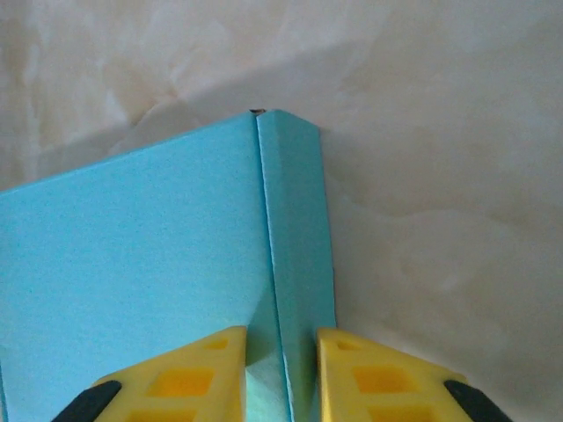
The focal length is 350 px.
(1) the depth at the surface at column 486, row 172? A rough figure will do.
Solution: 8 cm.
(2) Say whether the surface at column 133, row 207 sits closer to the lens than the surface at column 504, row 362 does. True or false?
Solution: False.
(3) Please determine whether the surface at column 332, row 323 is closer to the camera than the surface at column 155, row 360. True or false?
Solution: False.
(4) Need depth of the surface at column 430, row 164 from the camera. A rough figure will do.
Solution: 9 cm.
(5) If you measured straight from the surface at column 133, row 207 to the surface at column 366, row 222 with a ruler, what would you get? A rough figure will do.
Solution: 7 cm.
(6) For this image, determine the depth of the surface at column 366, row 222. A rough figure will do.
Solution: 10 cm.
